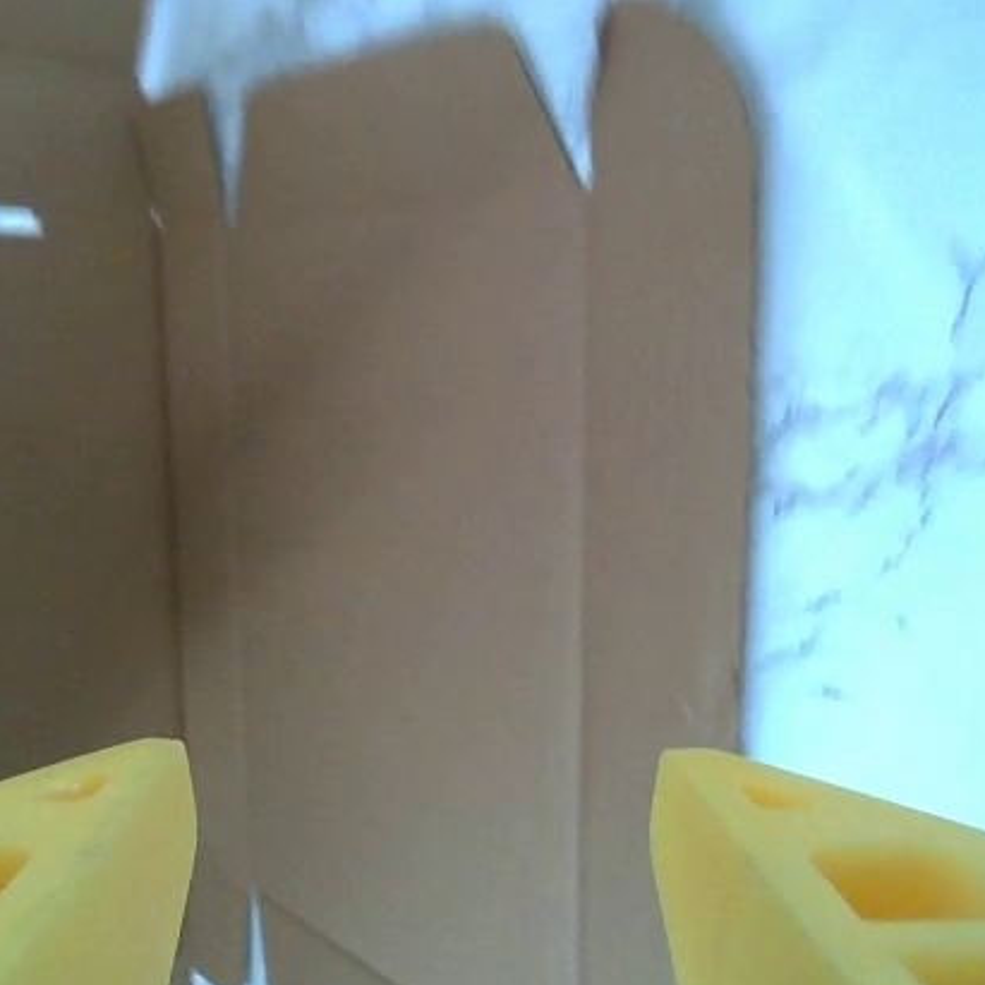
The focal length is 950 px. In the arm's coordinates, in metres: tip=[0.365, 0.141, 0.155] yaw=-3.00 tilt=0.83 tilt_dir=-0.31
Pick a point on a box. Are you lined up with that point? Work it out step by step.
Box: pixel (420, 516)
Going straight down, the gripper lands at: (922, 547)
Gap right in the image ≈ -0.147 m
Gap up in the image ≈ -0.013 m (as if seen from straight overhead; perspective puts the point's pixel above the landing spot)
Image right, in the arm's axes = (cos(yaw), sin(yaw)) = (cos(-3.00), sin(-3.00)) = (-0.990, -0.141)
Image up, in the arm's axes = (-sin(yaw), cos(yaw)) = (0.141, -0.990)
Move = gap right * image right + gap up * image up = -0.147 * (-0.990, -0.141) + (-0.013) * (0.141, -0.990) = (0.144, 0.034) m
Target = tip + move = (0.365, 0.141) + (0.144, 0.034) = (0.509, 0.175) m
Length of the move = sqrt(0.144^2 + 0.034^2) = 0.148 m
Lined up (within 0.02 m)? 0.148 >= 0.02, so no
